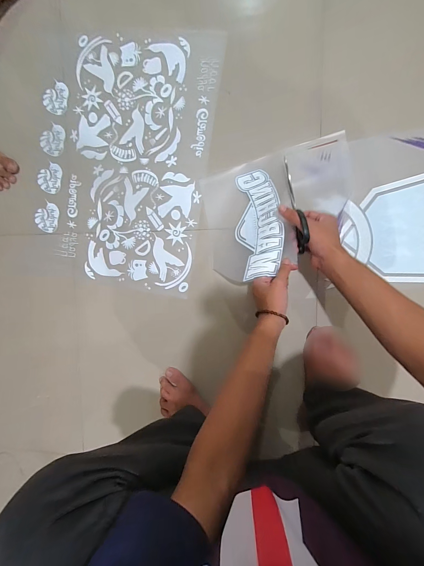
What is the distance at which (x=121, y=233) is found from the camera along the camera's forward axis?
63.1 cm

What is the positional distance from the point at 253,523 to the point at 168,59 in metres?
0.81

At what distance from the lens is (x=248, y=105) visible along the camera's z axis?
2.034 feet

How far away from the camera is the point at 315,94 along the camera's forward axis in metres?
0.56

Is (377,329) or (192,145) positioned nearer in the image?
(377,329)

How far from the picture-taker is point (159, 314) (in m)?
0.64

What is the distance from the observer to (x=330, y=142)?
53.0 centimetres

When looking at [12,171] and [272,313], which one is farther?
[12,171]

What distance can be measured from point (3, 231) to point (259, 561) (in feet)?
3.15

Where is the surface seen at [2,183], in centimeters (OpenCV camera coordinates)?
(-53.4, -25.2, 65.1)

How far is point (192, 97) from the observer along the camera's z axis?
581 millimetres

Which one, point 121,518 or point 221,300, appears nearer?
point 121,518

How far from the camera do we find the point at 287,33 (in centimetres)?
54.9

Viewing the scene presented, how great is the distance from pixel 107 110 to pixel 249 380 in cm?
67.2

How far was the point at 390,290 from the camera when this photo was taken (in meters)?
0.39

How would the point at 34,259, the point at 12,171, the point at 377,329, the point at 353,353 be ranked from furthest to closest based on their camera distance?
1. the point at 34,259
2. the point at 12,171
3. the point at 353,353
4. the point at 377,329

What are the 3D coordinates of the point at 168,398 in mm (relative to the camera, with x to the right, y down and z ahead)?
(-106, 282, 626)

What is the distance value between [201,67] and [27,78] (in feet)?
1.44

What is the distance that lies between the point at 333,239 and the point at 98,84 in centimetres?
63.9

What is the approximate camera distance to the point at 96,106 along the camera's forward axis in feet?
2.00

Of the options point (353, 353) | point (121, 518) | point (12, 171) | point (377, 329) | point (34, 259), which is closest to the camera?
point (121, 518)

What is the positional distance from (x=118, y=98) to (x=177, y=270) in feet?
1.39

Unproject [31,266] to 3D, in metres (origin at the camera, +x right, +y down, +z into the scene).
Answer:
(-0.629, -0.059, 0.892)
